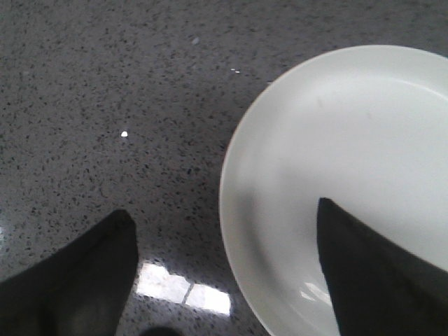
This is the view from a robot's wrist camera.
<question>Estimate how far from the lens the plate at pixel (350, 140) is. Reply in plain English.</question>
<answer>In camera coordinates, the plate at pixel (350, 140) has a depth of 8.4 inches.</answer>
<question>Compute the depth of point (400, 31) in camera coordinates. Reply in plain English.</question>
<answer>Seen from the camera, point (400, 31) lies at a depth of 9.0 inches.</answer>
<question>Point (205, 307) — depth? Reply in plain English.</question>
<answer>Along the camera's viewing axis, point (205, 307) is 7.9 inches out.</answer>
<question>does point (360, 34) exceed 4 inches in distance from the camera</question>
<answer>yes</answer>
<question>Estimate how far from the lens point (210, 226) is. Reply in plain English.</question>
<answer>From the viewpoint of this photo, point (210, 226) is 8.3 inches away.</answer>
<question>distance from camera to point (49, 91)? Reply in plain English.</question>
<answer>From the viewpoint of this photo, point (49, 91) is 9.3 inches away.</answer>
